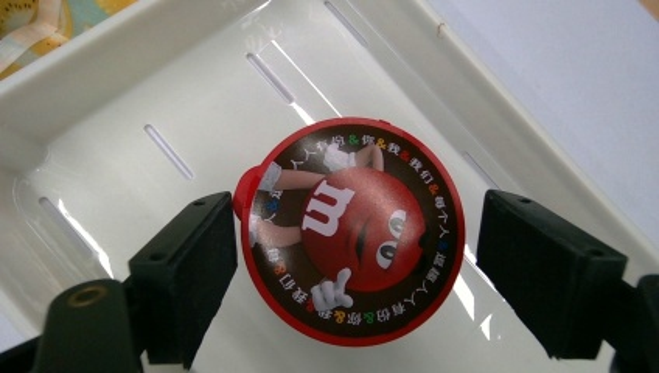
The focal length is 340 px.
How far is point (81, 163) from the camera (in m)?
0.158
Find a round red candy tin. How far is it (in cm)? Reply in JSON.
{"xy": [373, 204], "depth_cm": 8.3}
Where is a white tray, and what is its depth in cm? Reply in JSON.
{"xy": [151, 109], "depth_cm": 16.8}
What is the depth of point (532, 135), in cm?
15.9
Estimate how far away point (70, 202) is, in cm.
15.5
